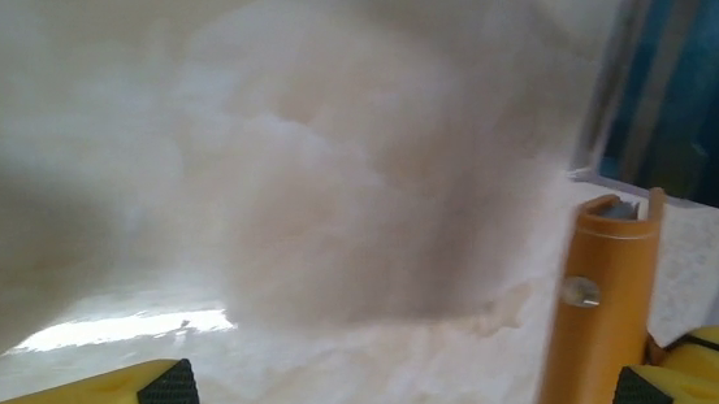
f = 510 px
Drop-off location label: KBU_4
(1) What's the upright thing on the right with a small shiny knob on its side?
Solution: An orange post-like piece, open at the top
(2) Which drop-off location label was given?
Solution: KBU_4
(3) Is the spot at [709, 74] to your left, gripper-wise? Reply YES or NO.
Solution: NO
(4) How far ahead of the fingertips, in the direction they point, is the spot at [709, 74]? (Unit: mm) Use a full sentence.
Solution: To be level with the spot at [709, 74], the gripper must still advance 133 millimeters.
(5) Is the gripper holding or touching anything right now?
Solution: No, there's nothing between the gripper's fingers.
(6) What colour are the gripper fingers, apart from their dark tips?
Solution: Yellow
